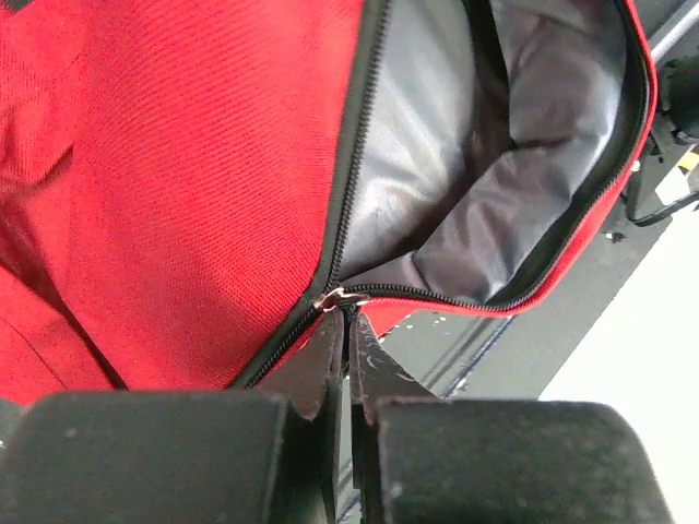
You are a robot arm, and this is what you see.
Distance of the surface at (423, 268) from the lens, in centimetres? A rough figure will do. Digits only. 19
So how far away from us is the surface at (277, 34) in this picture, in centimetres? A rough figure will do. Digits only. 12
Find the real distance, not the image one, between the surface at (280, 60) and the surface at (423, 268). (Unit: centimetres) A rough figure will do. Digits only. 10
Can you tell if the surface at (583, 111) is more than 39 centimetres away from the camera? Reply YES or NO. NO
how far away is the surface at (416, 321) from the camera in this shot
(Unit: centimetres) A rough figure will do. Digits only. 27
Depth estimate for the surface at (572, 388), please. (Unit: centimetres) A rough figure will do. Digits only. 31
